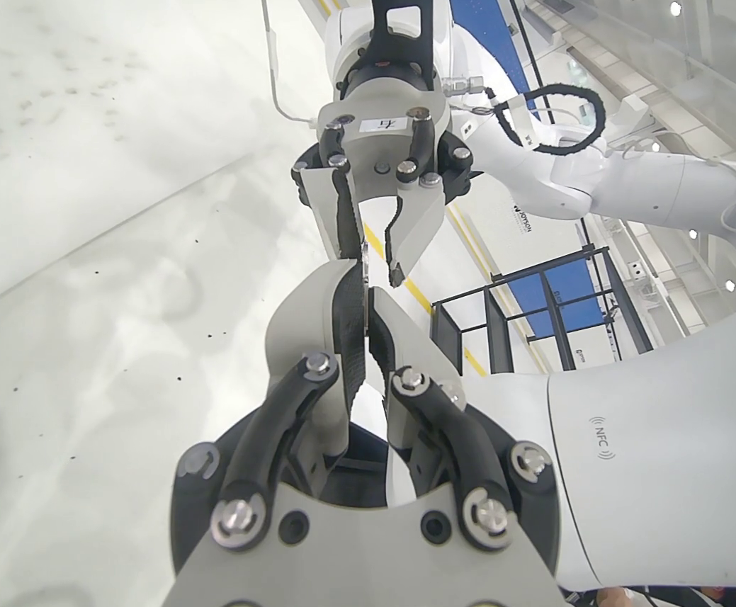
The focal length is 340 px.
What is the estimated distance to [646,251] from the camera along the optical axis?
4598mm

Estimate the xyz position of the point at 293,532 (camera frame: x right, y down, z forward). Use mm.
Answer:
(-14, 42, 62)

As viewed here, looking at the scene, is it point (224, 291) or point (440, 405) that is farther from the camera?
point (224, 291)

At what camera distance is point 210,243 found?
0.816 feet

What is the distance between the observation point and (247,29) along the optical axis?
0.351m

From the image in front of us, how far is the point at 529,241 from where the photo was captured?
3.965 metres

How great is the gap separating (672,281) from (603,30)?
4.264 m

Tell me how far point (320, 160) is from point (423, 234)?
0.242 feet

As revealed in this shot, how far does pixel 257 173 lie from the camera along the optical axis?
31.2 centimetres

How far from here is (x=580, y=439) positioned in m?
0.310

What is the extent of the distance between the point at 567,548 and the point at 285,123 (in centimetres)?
51.0

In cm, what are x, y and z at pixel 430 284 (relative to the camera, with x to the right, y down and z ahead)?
(52.9, -16.3, 287.0)

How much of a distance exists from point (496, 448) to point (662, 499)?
318 mm

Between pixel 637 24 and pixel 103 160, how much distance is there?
25.534 feet

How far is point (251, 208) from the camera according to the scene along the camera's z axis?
29.5 cm

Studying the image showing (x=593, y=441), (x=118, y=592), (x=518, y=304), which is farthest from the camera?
(x=518, y=304)

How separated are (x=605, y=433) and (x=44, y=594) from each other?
39.6 cm

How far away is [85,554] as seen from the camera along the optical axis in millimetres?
147

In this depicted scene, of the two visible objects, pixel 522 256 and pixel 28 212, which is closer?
pixel 28 212

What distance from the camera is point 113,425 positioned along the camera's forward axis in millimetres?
171

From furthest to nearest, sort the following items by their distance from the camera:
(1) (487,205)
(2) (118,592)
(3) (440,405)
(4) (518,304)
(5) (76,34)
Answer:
(4) (518,304) → (1) (487,205) → (5) (76,34) → (2) (118,592) → (3) (440,405)

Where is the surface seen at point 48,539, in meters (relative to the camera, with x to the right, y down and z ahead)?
(-0.138, 0.102, 0.137)

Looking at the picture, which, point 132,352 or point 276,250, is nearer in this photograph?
point 132,352
